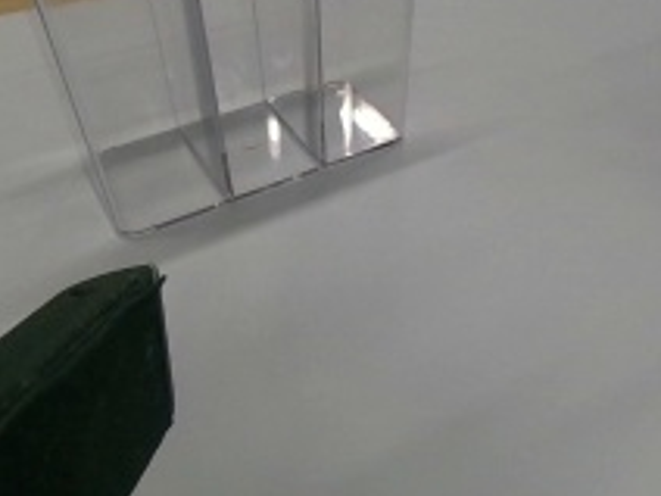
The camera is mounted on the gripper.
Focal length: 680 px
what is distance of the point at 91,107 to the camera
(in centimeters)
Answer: 22.3
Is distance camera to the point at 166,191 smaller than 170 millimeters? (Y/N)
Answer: N
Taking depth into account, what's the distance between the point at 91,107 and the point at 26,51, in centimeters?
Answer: 16.6
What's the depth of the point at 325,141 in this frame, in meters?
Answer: 0.278
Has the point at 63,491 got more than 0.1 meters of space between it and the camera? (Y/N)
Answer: N
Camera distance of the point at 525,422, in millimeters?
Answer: 201
